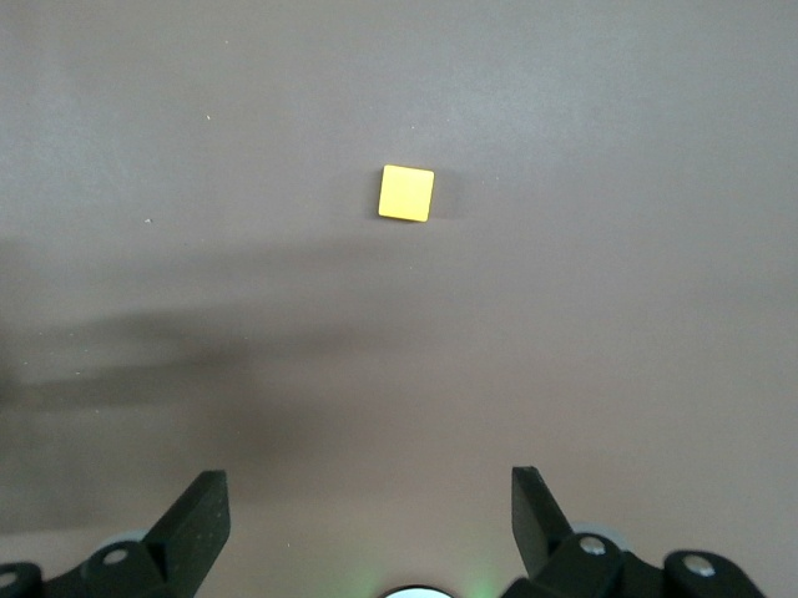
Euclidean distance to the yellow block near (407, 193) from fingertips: 14.6 inches
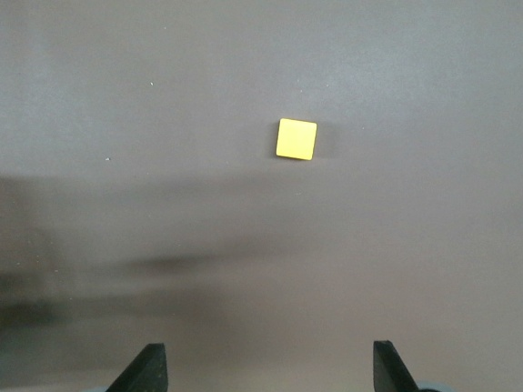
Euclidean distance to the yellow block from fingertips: 14.6 inches
